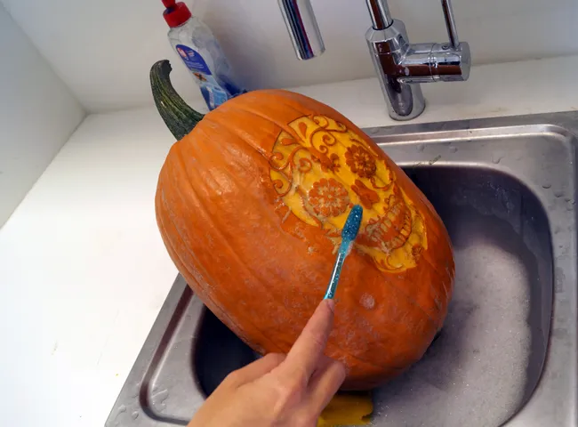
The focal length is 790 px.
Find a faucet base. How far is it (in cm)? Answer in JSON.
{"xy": [395, 71], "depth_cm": 90.6}
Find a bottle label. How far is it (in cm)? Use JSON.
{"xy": [207, 78], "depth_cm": 105.7}
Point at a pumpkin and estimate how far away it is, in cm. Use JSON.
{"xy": [293, 224], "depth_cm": 73.5}
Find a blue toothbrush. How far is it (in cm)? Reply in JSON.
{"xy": [344, 247], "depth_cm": 72.2}
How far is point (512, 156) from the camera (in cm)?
88.1
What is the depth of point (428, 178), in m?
0.935
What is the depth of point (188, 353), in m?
0.867
